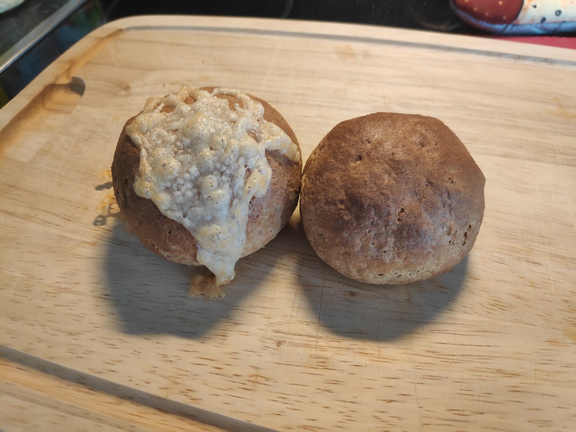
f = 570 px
The distance from the camera to point [27, 259] is 32.7cm.
Of point [495, 155] and point [150, 367], the one nearer the lens is point [150, 367].
The distance from the camera to the bread roll with cheese at pixel [207, 175] is 27.9cm.
